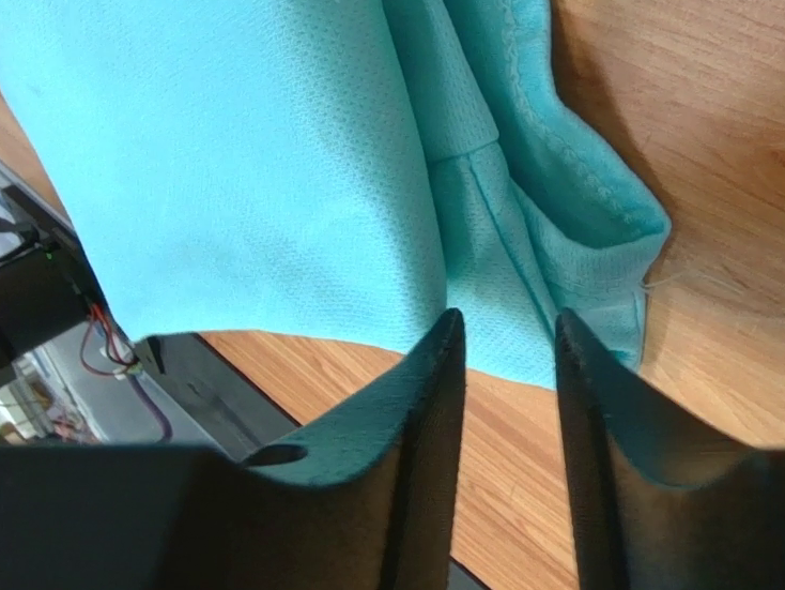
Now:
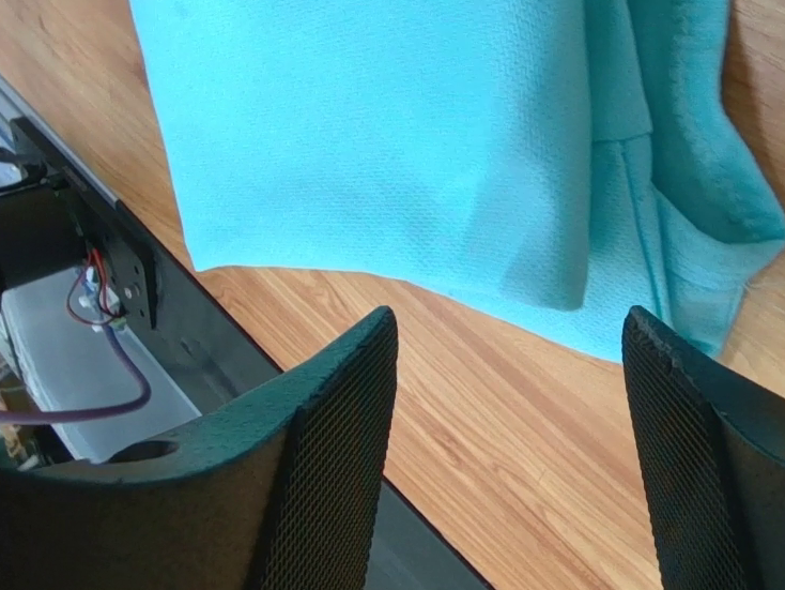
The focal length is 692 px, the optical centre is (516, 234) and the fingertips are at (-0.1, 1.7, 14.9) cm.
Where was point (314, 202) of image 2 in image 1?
[197, 265]
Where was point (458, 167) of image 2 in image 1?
[305, 214]
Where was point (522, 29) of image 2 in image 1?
[305, 62]
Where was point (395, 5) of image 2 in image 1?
[202, 54]
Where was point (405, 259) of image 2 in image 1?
[283, 315]
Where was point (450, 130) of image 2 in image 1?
[287, 176]
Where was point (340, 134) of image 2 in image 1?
[202, 192]
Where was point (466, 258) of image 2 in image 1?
[334, 308]
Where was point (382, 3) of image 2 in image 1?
[192, 54]
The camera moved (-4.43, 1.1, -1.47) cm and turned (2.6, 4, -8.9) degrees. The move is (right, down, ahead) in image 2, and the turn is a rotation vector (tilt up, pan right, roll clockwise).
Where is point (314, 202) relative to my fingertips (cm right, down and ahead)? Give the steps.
Same point in image 1: (197, 265)
Lens distortion: small
With the camera's turn undone = (197, 265) rotated by (-2.6, -4, 8.9) degrees = (133, 243)
Disparity in x = 133 - 314 = -181 px
Pixels from centre = 133 - 516 = -383 px
Depth = (focal length * move right - pixels from centre * move ahead) / disparity = (692 * (-4.43) - (-383) * (-1.47)) / (-181) = (-3065.56 - 563.01) / (-181) = -3628.57 / (-181) = 20.0 cm
Right of the camera = (x - centre x) * depth / focal length = (314 - 516) * 20.0 / 692 = -5.8 cm
Down from the camera = (y - centre y) * depth / focal length = (202 - 234) * 20.0 / 692 = -0.9 cm
Offset = (right, down, depth) - fingertips = (-5.8, -0.9, 20.0) - (-0.1, 1.7, 14.9) = (-5.7, -2.6, 5.1) cm
Would the fingertips close on that exact spot? no
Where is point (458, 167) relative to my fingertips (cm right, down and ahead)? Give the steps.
Same point in image 1: (305, 214)
Lens distortion: small
With the camera's turn undone = (305, 214) rotated by (-2.6, -4, 8.9) degrees = (255, 208)
Disparity in x = 255 - 458 = -203 px
Pixels from centre = 255 - 516 = -261 px
Depth = (focal length * move right - pixels from centre * move ahead) / disparity = (692 * (-4.43) - (-261) * (-1.47)) / (-203) = (-3065.56 - 383.67) / (-203) = -3449.23 / (-203) = 17.0 cm
Right of the camera = (x - centre x) * depth / focal length = (458 - 516) * 17.0 / 692 = -1.4 cm
Down from the camera = (y - centre y) * depth / focal length = (167 - 234) * 17.0 / 692 = -1.6 cm
Offset = (right, down, depth) - fingertips = (-1.4, -1.6, 17.0) - (-0.1, 1.7, 14.9) = (-1.3, -3.3, 2.1) cm
Would the fingertips close on that exact spot? no
